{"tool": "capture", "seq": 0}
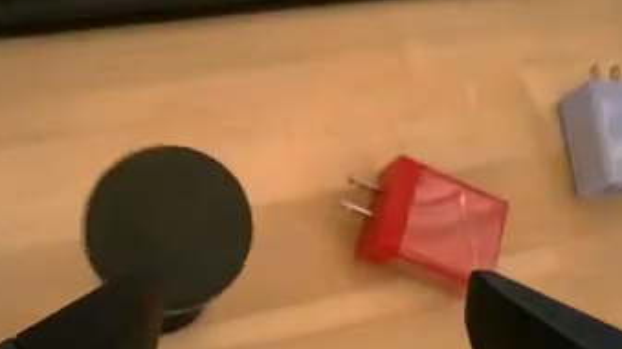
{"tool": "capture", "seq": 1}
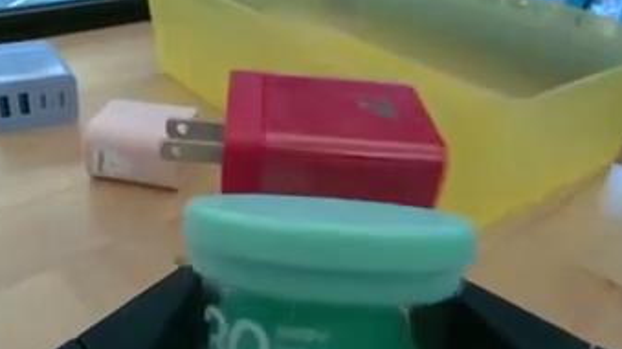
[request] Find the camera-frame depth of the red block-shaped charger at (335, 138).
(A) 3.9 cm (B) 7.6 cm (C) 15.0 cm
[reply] (C) 15.0 cm
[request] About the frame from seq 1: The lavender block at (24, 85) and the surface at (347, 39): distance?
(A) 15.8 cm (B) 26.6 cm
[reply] (B) 26.6 cm
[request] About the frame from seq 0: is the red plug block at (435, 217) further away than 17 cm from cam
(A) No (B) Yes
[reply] (B) Yes
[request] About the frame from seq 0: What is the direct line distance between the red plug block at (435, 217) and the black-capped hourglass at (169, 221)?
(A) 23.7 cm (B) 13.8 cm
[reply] (B) 13.8 cm
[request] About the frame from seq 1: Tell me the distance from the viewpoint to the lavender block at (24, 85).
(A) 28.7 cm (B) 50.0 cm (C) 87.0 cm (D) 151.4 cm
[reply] (A) 28.7 cm
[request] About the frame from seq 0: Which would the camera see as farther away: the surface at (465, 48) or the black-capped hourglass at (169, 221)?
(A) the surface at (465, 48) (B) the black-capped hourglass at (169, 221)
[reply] (A) the surface at (465, 48)
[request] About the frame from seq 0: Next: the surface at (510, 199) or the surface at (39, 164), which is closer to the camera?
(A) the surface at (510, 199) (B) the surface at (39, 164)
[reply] (B) the surface at (39, 164)
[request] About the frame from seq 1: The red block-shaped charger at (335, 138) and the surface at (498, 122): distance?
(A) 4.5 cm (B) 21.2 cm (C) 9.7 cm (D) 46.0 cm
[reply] (C) 9.7 cm
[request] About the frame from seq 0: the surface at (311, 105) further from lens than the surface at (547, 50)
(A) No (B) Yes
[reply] (A) No
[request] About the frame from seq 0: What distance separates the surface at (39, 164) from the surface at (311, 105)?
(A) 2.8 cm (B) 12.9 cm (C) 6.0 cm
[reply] (B) 12.9 cm
